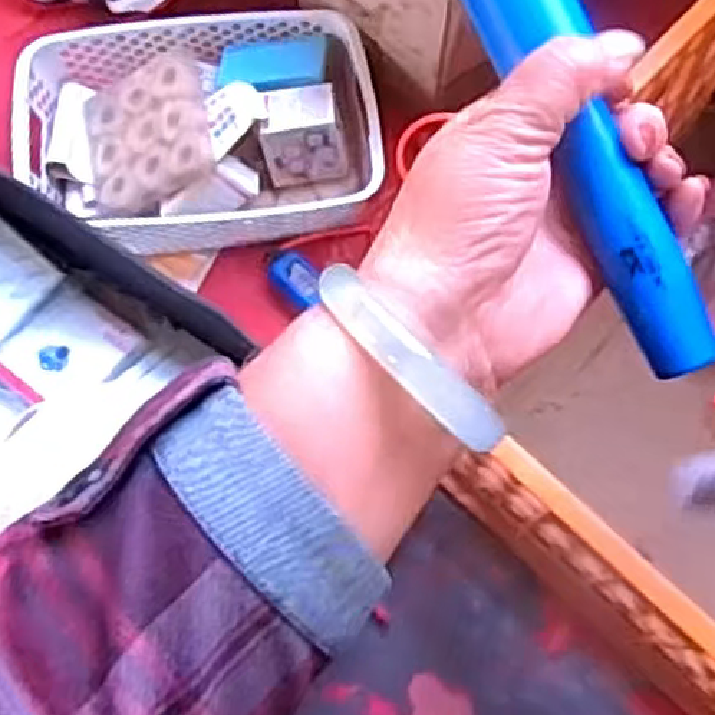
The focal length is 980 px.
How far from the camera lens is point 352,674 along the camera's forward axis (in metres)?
0.809

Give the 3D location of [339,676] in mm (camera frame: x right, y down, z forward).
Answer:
(-9, 241, 805)

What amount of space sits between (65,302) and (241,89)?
0.764ft

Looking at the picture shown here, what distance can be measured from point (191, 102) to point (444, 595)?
459 millimetres

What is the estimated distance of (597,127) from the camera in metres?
0.315

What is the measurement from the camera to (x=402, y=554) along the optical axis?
829 millimetres

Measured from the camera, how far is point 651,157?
12.19 inches

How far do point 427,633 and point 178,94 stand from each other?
0.491 meters

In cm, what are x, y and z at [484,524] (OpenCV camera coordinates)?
(10.7, 13.3, 82.2)

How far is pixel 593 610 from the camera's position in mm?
780

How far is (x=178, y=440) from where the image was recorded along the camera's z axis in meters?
0.295

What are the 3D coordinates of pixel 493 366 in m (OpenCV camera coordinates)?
(0.043, 0.002, 0.303)

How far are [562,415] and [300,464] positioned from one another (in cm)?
58.0

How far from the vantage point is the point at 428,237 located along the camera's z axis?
28.9 centimetres

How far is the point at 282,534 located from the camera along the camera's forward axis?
284 mm

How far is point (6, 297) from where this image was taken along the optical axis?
79.5 centimetres
